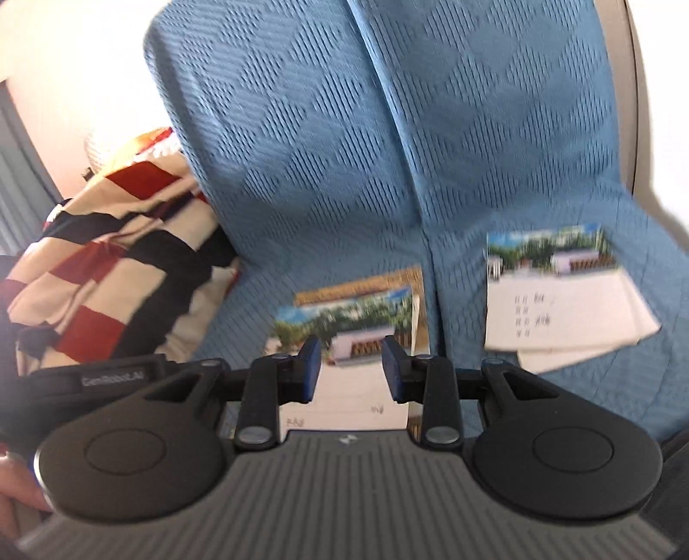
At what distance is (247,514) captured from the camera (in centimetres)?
3.6

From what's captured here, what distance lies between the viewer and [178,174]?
0.60 meters

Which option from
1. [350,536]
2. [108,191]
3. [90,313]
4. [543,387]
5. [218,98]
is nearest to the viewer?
[350,536]

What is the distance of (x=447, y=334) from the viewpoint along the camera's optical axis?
33.6 centimetres

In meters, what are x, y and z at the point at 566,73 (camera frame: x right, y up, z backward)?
(0.304, 0.267, -0.302)

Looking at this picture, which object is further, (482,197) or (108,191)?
(108,191)

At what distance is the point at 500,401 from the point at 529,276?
32.8 cm

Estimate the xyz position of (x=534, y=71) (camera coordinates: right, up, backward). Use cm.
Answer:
(25.1, 26.2, -31.4)

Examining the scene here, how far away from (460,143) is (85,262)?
632 millimetres

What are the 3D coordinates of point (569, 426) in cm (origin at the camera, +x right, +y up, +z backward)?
(4.7, -3.4, -4.9)

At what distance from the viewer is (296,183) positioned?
1.634ft

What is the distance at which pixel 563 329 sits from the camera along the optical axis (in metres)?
0.27

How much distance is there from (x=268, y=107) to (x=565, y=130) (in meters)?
0.44

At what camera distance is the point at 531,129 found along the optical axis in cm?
36.6

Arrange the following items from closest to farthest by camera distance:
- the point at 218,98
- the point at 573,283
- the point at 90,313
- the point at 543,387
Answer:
1. the point at 543,387
2. the point at 573,283
3. the point at 90,313
4. the point at 218,98

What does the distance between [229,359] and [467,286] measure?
338mm

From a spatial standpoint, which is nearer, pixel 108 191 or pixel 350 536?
pixel 350 536

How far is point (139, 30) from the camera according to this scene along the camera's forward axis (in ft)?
3.63

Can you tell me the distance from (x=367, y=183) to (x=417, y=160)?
9.0 centimetres

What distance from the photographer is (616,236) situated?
319 mm

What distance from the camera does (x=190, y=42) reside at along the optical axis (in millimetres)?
368

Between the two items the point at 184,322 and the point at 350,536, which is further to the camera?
the point at 184,322

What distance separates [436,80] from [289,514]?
0.43m
